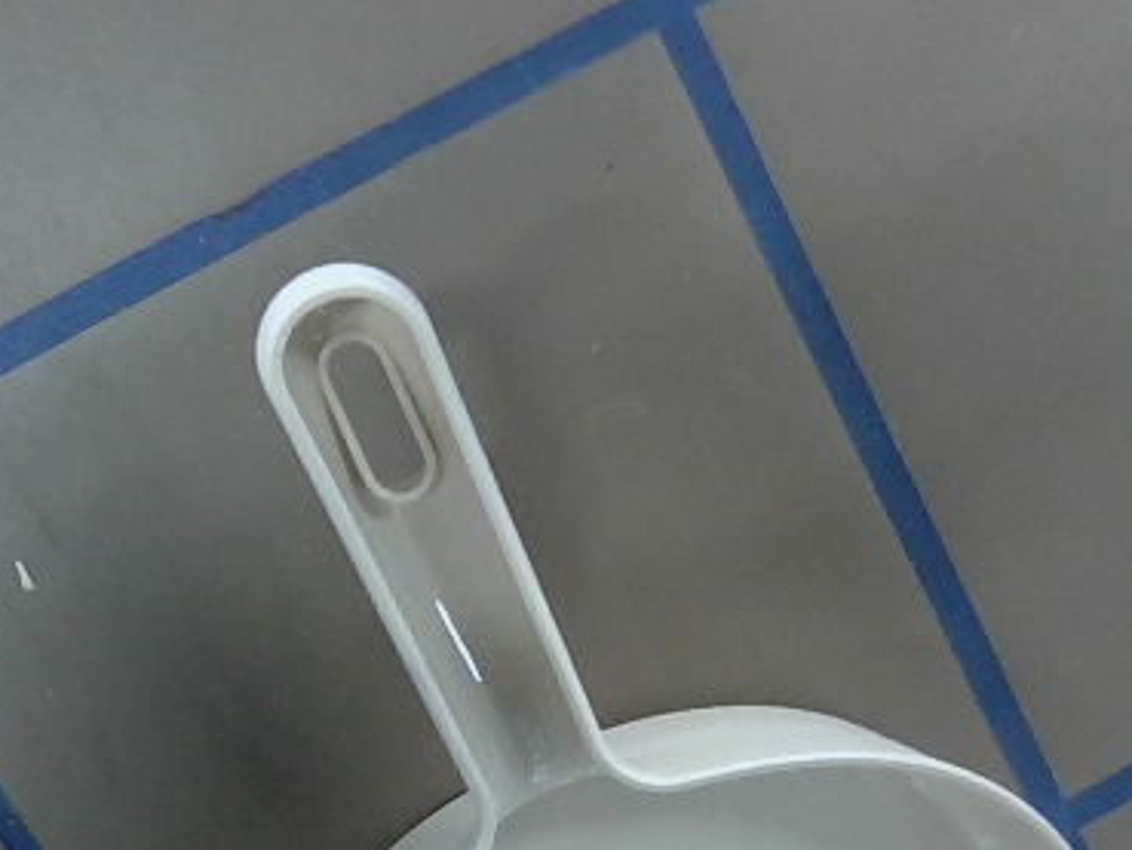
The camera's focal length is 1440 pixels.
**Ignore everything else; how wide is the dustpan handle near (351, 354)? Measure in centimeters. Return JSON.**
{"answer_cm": 3.9}

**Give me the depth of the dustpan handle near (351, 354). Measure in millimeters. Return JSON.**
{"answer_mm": 345}

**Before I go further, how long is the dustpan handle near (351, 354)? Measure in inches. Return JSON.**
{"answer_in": 5.7}

